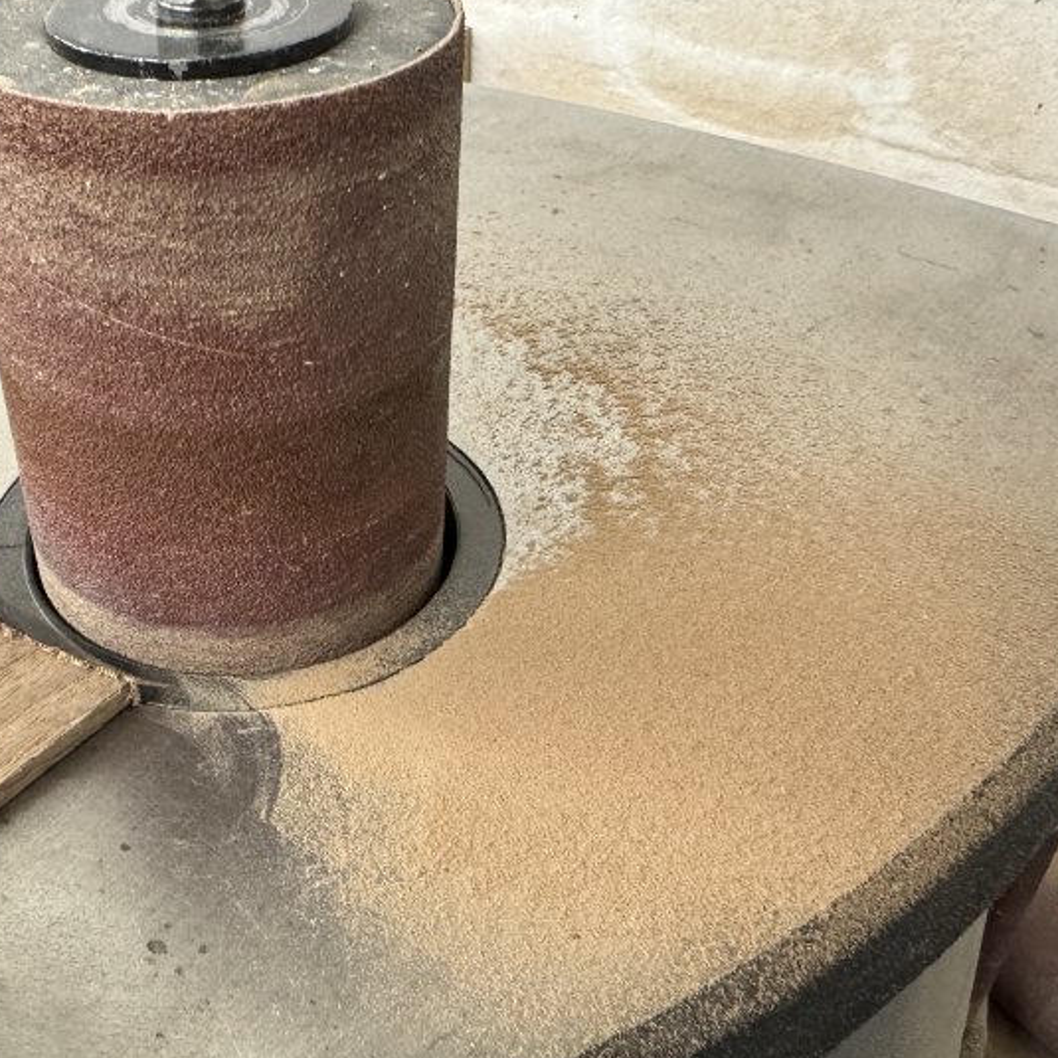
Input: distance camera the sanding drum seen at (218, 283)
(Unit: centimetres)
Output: Depth: 27.7 cm.
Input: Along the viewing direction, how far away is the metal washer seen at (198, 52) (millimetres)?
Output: It's 276 mm away.
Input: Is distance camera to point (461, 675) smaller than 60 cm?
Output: yes
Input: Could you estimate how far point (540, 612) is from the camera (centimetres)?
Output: Somewhere near 32.8 cm.
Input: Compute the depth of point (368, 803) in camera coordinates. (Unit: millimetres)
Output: Its depth is about 297 mm.
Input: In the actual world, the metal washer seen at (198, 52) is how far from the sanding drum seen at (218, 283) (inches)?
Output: Roughly 1.3 in in a straight line.
